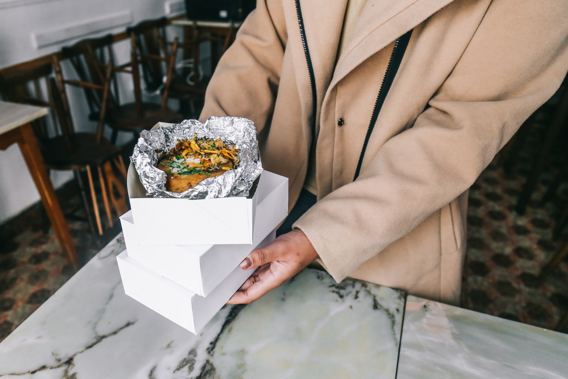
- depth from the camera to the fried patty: 20.1 inches
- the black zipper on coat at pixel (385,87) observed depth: 26.0 inches
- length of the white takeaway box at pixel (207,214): 6.9 inches
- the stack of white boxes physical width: 7.7 inches
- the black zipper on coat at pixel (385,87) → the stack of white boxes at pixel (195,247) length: 15.4 inches
